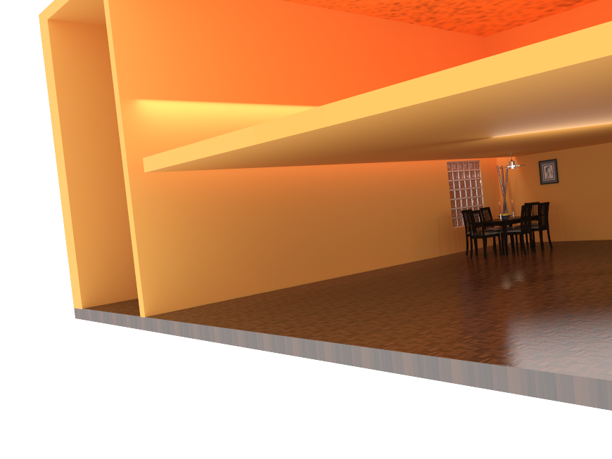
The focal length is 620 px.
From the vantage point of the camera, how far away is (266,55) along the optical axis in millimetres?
8977

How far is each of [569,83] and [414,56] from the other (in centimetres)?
751

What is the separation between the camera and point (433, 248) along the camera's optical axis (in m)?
11.3

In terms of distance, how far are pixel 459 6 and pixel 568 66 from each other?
25.1ft

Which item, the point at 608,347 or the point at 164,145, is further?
the point at 164,145

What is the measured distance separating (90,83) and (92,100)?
252 millimetres

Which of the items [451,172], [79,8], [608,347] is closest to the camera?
[608,347]

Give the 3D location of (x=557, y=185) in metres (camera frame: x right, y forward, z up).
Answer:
(4.75, 11.80, 0.84)

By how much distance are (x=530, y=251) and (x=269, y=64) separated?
538 cm

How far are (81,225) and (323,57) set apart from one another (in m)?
4.45

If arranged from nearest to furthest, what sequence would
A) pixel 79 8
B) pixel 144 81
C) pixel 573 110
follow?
pixel 573 110 → pixel 144 81 → pixel 79 8

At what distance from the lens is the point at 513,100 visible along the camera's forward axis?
176 inches

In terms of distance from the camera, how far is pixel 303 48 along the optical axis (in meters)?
9.44

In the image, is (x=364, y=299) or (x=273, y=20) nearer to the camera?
(x=364, y=299)

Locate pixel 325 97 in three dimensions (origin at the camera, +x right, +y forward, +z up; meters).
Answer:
(0.30, 9.69, 2.05)

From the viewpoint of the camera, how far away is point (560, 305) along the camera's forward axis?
560cm

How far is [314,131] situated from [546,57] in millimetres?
2053

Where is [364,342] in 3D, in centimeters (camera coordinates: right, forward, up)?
(46, 491, -89)

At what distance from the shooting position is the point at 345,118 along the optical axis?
15.3ft

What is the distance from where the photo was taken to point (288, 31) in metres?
9.27

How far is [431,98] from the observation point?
160 inches

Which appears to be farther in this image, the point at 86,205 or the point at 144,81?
the point at 86,205

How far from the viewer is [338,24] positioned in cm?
994
